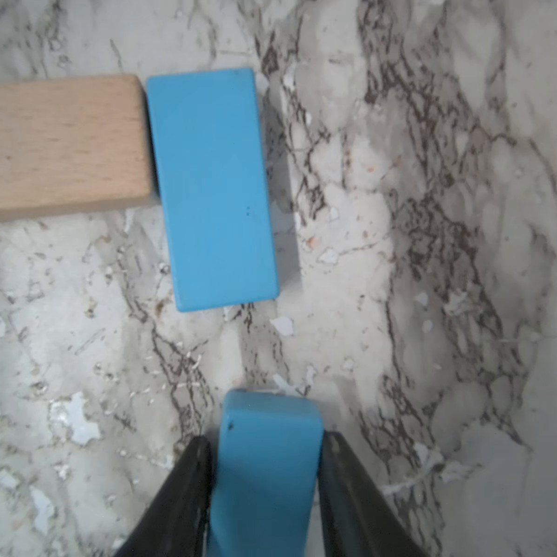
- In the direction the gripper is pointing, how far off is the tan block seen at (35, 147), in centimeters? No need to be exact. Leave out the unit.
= 2
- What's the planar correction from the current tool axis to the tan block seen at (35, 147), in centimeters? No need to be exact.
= left by 6 / up by 8
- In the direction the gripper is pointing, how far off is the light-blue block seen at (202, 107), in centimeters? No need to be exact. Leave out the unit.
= 3
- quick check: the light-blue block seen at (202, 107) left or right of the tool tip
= left
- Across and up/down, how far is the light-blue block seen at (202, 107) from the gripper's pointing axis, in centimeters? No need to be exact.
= left by 2 / up by 9
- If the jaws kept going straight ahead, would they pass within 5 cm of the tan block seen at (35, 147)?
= No
